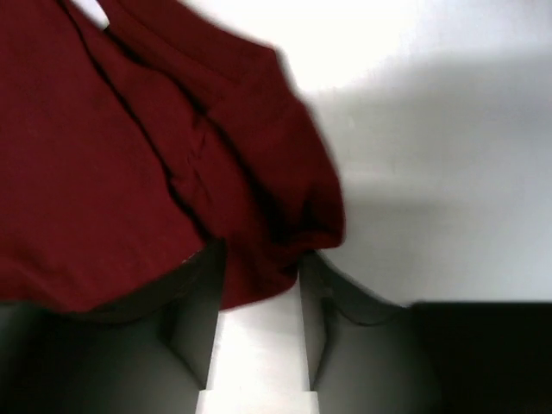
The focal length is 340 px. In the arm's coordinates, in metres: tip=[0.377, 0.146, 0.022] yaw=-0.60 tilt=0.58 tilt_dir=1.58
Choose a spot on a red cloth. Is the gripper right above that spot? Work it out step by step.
Red cloth: at (158, 125)
Going straight down, the gripper lands at: (261, 249)
Error right in the image ≈ -0.045 m
Error up in the image ≈ 0.052 m
Image right, in the arm's axes = (cos(yaw), sin(yaw)) = (cos(-0.60), sin(-0.60)) = (0.825, -0.565)
Image up, in the arm's axes = (-sin(yaw), cos(yaw)) = (0.565, 0.825)
Move = error right × image right + error up × image up = -0.045 × (0.825, -0.565) + 0.052 × (0.565, 0.825) = (-0.008, 0.068) m
Goal = tip + move = (0.377, 0.146) + (-0.008, 0.068) = (0.369, 0.214) m
Distance to move = √((-0.008)² + 0.068²) = 0.068 m
Lined up (within 0.02 m)? 0.068 ≥ 0.02, so no
